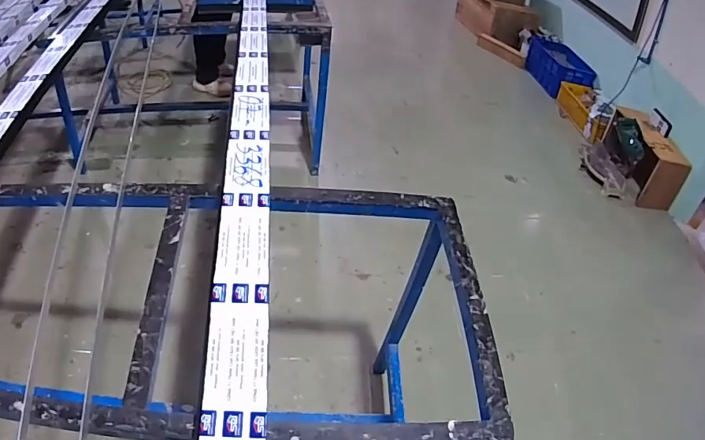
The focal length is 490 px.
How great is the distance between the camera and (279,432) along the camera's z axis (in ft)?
2.286

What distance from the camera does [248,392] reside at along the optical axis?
69.1 cm

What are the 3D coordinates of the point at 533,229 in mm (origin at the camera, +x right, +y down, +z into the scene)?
(918, 26, 2307)

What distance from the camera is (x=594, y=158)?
2867mm

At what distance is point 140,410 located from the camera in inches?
26.60

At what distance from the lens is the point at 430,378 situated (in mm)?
1647

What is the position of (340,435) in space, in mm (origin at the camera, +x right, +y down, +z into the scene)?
(-7, 337, 716)

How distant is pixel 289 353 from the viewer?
5.578 ft

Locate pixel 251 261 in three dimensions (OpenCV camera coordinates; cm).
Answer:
(-18.6, 7.8, 88.2)

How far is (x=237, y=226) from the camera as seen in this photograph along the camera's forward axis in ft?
3.073

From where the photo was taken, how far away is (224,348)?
0.735m

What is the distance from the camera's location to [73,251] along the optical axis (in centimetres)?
184.5
